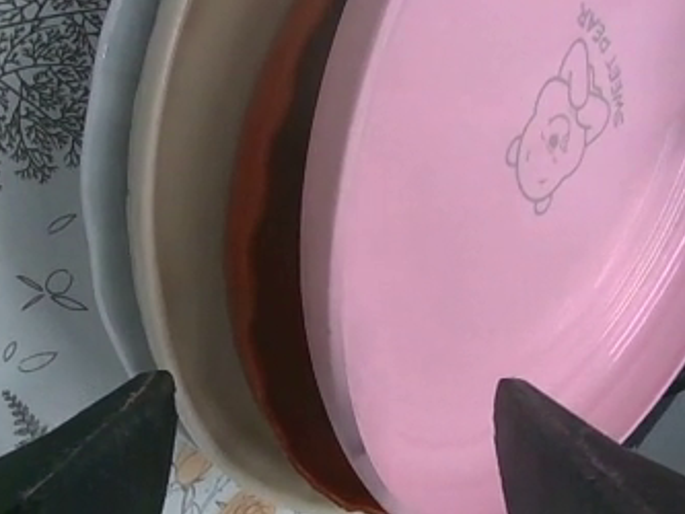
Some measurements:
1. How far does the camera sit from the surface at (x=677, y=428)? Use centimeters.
60cm
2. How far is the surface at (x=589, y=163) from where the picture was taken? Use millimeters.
213mm
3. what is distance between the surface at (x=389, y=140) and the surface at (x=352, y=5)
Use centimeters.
3cm
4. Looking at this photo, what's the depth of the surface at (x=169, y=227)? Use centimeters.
15cm
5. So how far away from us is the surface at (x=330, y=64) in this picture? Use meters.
0.12m
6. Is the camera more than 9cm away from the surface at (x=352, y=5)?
yes
